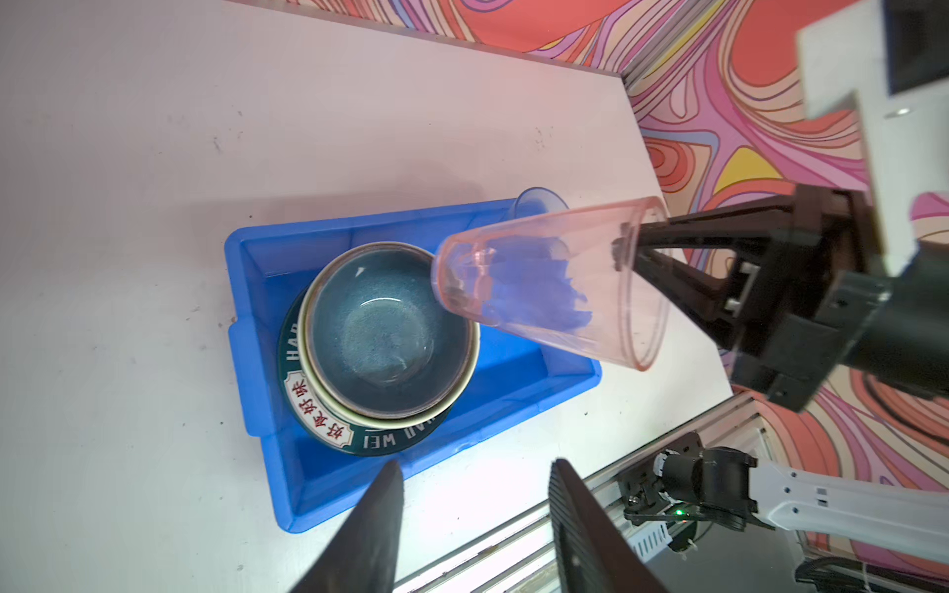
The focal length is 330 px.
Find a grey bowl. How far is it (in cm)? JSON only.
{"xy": [390, 351], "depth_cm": 33.0}
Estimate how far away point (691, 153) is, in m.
0.73
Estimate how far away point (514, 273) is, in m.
0.19
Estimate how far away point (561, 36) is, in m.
0.68
